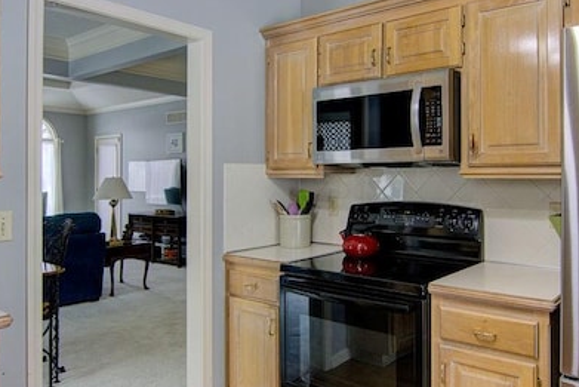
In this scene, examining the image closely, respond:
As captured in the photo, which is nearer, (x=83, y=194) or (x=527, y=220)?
(x=527, y=220)

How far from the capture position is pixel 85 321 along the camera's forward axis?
4.92m

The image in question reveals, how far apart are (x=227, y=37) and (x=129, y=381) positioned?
2304mm

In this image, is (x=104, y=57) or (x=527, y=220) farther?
(x=104, y=57)

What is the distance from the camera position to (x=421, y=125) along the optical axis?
227 centimetres

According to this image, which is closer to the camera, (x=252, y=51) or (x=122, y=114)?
(x=252, y=51)

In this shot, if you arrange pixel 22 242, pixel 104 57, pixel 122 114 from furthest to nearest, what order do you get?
pixel 122 114 → pixel 104 57 → pixel 22 242

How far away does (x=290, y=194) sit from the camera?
10.7 feet

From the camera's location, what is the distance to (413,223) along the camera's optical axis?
263cm

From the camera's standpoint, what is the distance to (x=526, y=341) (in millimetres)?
1731

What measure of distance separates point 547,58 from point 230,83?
5.41 feet

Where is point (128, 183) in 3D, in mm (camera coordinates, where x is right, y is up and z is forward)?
(-2771, 179, 8922)

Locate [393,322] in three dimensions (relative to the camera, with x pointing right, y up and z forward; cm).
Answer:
(43, -53, 206)

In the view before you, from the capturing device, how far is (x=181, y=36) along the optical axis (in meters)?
2.66

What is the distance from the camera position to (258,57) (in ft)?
9.96

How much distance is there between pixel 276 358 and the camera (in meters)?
2.57

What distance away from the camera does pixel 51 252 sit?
13.2 ft

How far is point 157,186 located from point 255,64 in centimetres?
568

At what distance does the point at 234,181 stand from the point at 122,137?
685 centimetres

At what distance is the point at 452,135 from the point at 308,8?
5.08ft

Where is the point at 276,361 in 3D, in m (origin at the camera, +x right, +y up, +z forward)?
(-0.06, -0.85, 2.57)

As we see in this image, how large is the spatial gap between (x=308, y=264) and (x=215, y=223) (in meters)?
0.64

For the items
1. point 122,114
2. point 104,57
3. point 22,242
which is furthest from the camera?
point 122,114
